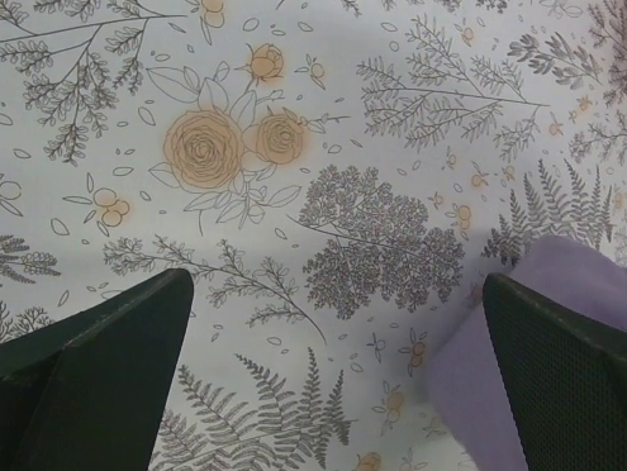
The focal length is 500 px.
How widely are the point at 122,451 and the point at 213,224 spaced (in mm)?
154

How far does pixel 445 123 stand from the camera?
314mm

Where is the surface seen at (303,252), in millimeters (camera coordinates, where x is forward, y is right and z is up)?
(278, -5, -9)

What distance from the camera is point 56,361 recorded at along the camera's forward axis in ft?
0.276

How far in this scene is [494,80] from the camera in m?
0.330

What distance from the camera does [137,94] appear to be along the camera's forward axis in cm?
22.9

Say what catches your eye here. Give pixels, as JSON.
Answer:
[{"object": "lavender t-shirt", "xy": [616, 288]}]

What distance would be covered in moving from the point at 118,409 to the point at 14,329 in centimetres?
14.2

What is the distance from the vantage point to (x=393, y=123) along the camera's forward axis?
0.296m

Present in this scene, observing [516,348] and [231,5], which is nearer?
[516,348]

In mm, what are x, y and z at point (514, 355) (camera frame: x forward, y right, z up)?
(121, 50, -30)

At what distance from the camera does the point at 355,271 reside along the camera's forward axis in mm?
295

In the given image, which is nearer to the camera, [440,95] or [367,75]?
[367,75]

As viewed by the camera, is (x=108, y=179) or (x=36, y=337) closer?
(x=36, y=337)

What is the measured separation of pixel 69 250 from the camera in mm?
224

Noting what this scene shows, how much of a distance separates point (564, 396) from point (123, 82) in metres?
0.213

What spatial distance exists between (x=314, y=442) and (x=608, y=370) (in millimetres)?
243

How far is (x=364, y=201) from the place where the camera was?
0.293m
